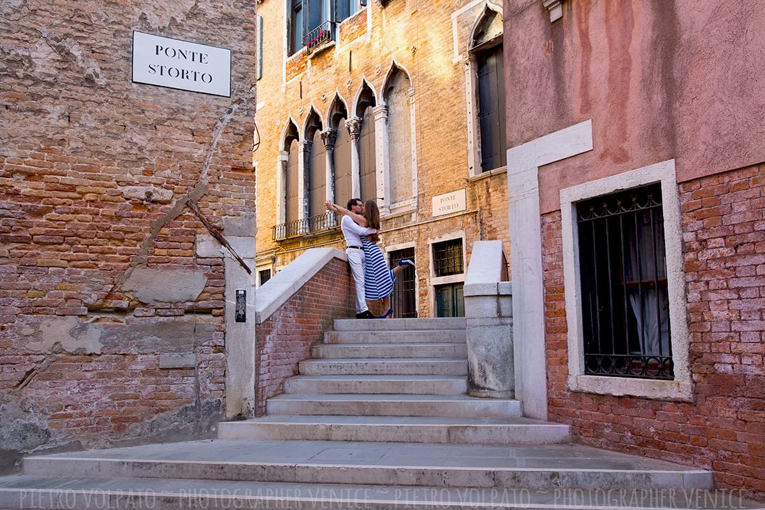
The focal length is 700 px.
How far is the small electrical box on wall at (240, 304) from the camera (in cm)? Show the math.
Edges: (240, 289), (240, 322)
Physical size ≈ 32.9 cm
Size in pixels = 322 - 289 = 33 px
Depth = focal length · physical size / size in pixels = 700 · 32.9 / 33 = 697.9 cm
